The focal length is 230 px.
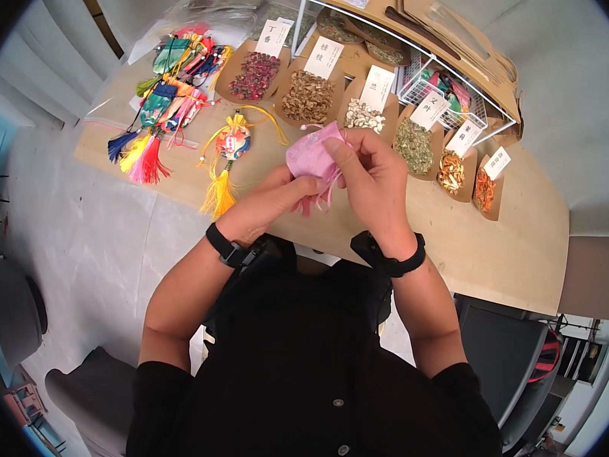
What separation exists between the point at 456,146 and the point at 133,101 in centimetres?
76.0

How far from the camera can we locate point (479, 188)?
47.1 cm

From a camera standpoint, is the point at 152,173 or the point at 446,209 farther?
the point at 446,209

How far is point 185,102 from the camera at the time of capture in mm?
350

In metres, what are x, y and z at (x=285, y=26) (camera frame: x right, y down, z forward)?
(-0.047, -0.421, 0.354)

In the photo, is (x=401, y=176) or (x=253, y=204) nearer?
(x=401, y=176)

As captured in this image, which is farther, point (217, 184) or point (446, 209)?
point (446, 209)

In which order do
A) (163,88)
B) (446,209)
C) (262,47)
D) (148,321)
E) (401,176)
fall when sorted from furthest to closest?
(446,209) > (262,47) > (163,88) > (148,321) > (401,176)

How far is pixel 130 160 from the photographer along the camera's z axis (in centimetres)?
35.0

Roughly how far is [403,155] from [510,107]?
0.926ft

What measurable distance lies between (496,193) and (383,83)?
428 millimetres

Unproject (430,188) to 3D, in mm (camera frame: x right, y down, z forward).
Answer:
(277, -86, 458)

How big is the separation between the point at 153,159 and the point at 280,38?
357 mm

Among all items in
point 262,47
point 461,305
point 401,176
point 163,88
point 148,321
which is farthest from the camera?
point 461,305

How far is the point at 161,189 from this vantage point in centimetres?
37.0

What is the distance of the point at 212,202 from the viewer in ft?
1.25

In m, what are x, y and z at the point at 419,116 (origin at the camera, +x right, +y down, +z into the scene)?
(0.256, -0.249, 0.434)

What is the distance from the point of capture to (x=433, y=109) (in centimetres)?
40.4

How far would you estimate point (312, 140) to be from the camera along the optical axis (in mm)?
263

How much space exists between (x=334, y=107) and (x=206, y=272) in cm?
36.7

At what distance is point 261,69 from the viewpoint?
0.40 meters

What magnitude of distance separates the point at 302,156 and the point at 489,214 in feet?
1.71

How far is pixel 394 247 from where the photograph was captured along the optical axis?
0.870 feet
